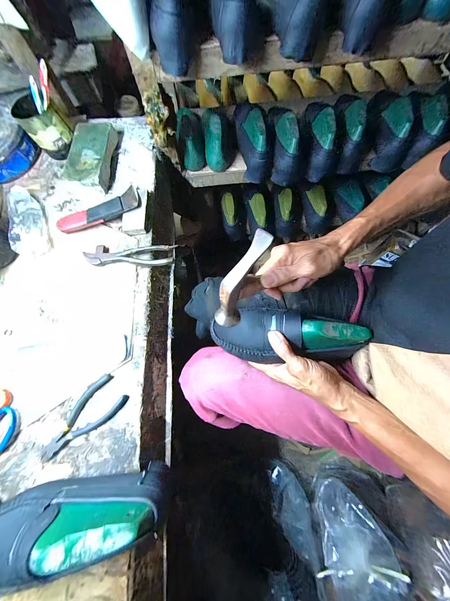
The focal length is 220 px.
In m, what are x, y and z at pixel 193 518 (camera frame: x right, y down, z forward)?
(-0.099, 0.687, 0.689)

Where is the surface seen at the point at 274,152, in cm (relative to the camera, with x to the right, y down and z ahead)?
(13.4, -40.0, 58.9)

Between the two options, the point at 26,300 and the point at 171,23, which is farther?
the point at 26,300

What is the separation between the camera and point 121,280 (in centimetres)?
43.3

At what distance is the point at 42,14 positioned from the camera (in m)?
0.63

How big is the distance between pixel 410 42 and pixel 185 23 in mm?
413

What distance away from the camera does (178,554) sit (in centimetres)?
63.0

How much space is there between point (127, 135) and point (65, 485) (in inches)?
28.42

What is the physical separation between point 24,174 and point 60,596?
79.7 centimetres

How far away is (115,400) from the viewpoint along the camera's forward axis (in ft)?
1.21

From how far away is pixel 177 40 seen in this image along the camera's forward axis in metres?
0.36

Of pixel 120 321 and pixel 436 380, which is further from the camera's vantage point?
pixel 120 321

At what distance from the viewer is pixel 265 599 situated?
544 mm

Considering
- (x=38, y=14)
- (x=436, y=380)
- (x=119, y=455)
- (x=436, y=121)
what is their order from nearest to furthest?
(x=436, y=380) < (x=119, y=455) < (x=436, y=121) < (x=38, y=14)

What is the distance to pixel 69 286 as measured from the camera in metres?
0.43

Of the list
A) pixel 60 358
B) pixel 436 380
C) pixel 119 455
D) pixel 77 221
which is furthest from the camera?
pixel 77 221

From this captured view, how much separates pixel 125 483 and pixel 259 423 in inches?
8.51

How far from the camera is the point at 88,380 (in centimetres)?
38.1

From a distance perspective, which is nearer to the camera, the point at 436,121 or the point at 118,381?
the point at 118,381

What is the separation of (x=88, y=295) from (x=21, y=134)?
0.42 metres

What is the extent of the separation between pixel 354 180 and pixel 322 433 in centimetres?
83.6

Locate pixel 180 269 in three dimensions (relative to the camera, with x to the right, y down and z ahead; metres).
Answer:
(-0.216, -0.151, 1.055)

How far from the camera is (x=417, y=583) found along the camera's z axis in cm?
44.3
